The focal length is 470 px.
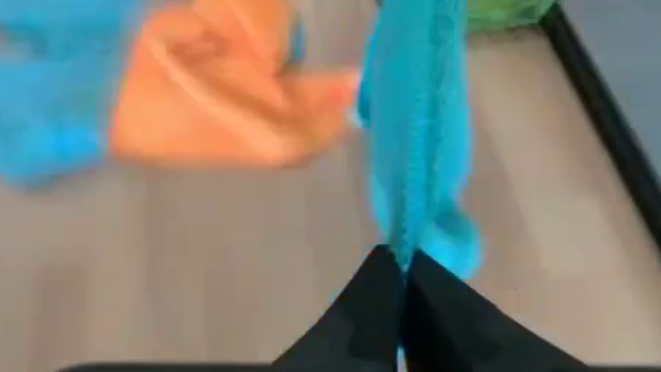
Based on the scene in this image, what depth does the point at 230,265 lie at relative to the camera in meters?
0.403

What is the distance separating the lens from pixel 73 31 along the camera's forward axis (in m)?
0.537

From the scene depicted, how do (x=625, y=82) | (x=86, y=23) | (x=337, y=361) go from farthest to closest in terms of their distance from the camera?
1. (x=625, y=82)
2. (x=86, y=23)
3. (x=337, y=361)

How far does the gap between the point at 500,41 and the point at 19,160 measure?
493 millimetres

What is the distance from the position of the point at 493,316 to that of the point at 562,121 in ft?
1.415

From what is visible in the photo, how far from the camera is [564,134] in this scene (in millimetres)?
439

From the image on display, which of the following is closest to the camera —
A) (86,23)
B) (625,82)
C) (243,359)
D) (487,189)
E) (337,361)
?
(337,361)

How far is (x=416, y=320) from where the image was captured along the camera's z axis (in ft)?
0.276

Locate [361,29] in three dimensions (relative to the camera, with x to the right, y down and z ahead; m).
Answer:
(0.034, -0.172, 0.523)

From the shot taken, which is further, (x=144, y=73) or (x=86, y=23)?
(x=86, y=23)

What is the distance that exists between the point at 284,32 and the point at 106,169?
22.1 cm

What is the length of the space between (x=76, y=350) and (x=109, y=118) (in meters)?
0.212

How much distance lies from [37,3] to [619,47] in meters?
1.685

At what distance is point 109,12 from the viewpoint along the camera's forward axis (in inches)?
21.50

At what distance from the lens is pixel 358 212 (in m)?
0.418

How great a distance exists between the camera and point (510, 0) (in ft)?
1.580

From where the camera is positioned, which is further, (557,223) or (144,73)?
(144,73)

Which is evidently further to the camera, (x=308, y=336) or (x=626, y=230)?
(x=626, y=230)

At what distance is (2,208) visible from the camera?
0.447 meters

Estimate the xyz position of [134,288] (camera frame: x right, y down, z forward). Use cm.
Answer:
(-16.4, 8.6, 39.9)

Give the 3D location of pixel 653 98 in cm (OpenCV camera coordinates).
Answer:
(102.8, -28.0, 145.9)

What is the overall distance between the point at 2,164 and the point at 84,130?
3.39 inches

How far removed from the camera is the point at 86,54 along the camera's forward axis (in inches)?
20.61
